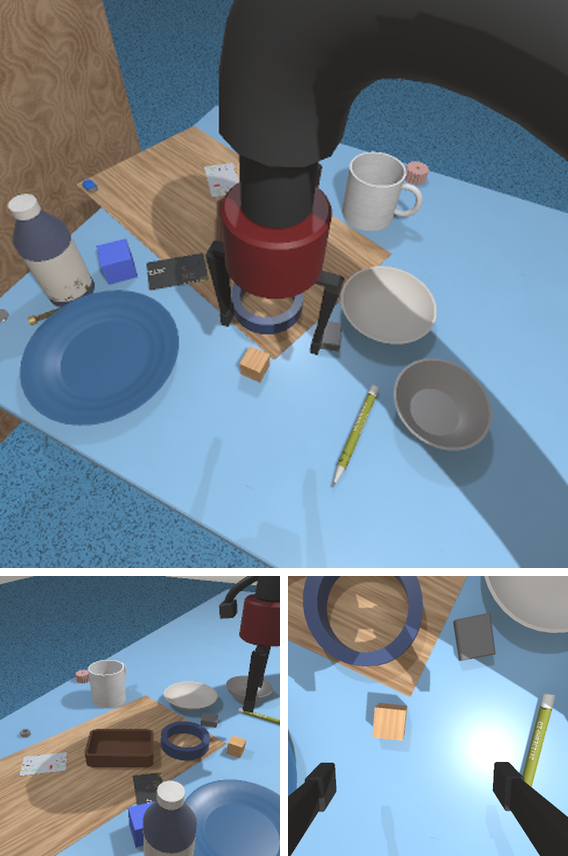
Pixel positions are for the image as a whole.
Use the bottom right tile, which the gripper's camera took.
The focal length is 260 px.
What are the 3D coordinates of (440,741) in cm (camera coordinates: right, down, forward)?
(1.3, 2.5, 26.7)

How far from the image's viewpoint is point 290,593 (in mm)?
234

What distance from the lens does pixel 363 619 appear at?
24.1 cm

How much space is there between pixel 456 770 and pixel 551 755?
0.10 metres

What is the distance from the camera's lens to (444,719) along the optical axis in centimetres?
26.3

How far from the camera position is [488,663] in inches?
10.00

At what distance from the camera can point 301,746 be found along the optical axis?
0.864ft

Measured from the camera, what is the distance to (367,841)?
0.29m

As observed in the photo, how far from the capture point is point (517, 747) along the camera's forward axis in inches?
10.69

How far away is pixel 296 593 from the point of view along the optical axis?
235 mm

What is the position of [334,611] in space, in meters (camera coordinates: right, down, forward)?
(-0.086, -0.096, 0.239)

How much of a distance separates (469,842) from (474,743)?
4.43 inches

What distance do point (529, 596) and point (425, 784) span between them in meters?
0.20

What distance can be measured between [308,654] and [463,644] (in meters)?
0.15

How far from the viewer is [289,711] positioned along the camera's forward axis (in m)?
0.26

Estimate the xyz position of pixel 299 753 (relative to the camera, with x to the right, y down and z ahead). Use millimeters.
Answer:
(-131, 39, 265)
